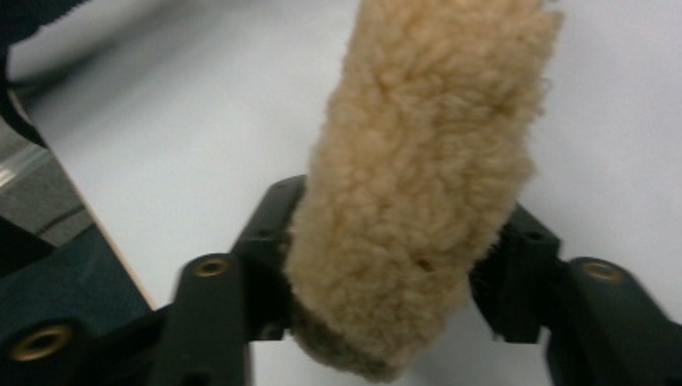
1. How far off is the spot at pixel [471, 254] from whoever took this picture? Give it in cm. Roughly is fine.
7
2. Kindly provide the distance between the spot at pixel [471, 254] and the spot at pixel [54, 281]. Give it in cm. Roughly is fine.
27
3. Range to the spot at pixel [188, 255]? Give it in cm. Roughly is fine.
17
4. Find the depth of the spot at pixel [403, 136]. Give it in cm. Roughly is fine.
6
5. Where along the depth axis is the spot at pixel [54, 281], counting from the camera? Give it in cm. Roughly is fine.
24
